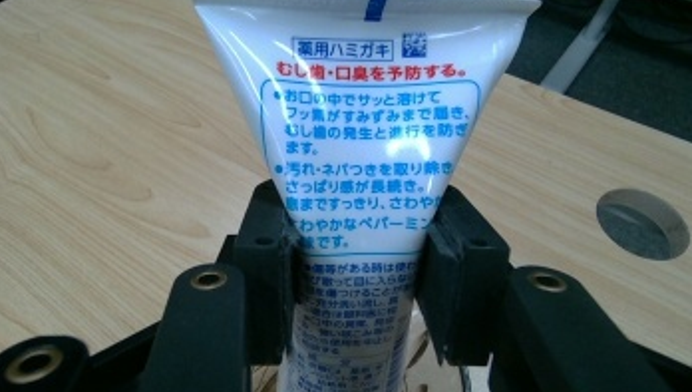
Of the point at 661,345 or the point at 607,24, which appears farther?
the point at 607,24

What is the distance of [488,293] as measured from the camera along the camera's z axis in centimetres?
7.8

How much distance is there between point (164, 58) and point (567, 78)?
1.245m

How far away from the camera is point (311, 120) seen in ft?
0.267

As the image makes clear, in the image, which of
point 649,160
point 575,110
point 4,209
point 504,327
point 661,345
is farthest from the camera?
point 575,110

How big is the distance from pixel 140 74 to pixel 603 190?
341mm

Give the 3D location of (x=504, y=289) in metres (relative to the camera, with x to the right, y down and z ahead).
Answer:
(0.027, 0.016, 0.077)

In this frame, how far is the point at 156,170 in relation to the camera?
27.8 centimetres

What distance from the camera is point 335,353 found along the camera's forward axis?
0.299 ft

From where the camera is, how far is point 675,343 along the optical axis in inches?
8.83

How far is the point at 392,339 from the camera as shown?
9.2 centimetres

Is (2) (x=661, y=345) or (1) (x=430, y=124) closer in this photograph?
(1) (x=430, y=124)

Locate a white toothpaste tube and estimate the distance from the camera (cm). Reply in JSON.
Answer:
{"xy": [364, 138], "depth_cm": 8.2}

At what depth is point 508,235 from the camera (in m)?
0.257

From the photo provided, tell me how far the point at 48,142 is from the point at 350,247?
11.69 inches

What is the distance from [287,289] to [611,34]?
1.726m

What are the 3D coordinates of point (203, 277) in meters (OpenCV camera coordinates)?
(-0.024, 0.014, 0.071)

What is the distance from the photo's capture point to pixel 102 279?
0.760 ft
